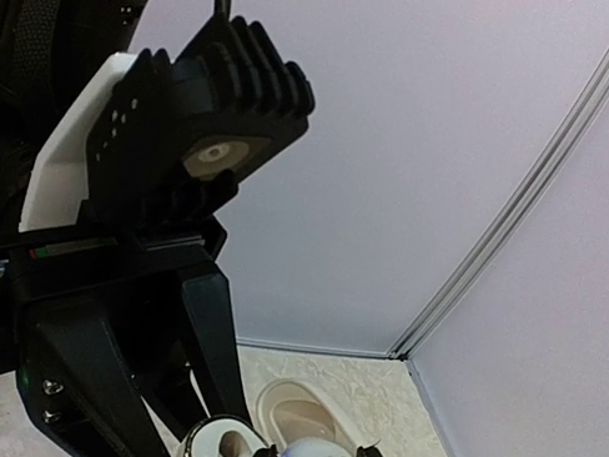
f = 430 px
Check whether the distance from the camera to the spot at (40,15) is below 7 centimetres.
No.

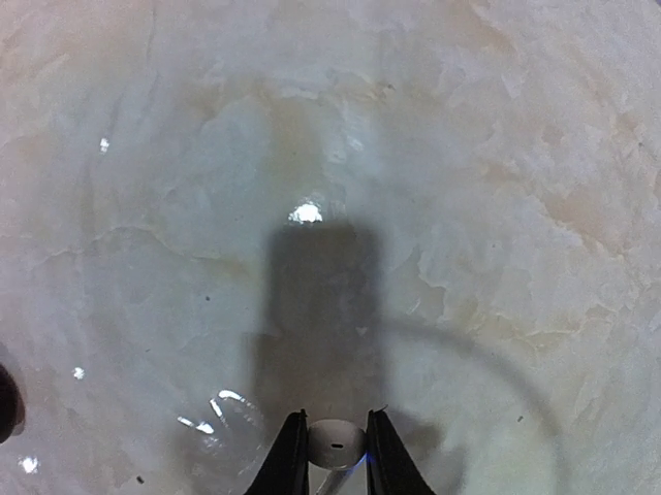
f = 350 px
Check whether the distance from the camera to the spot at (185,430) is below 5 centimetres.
No.

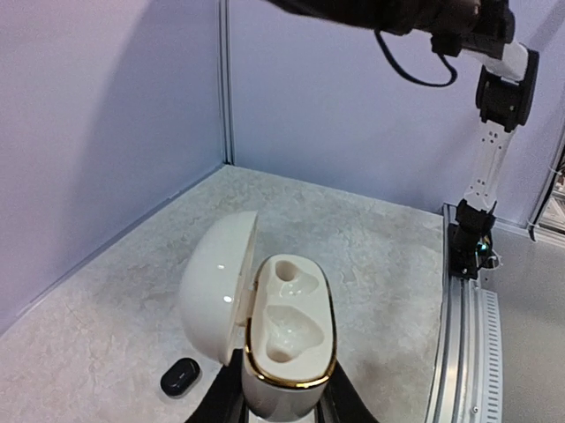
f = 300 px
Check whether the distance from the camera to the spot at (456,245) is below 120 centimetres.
Yes.

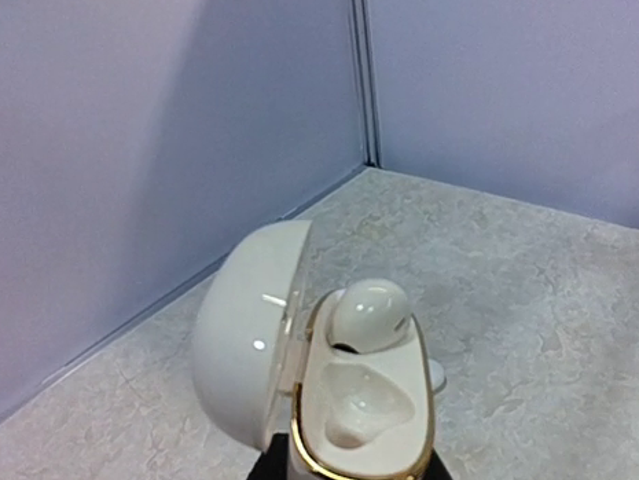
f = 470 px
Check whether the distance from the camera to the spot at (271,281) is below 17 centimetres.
Yes.

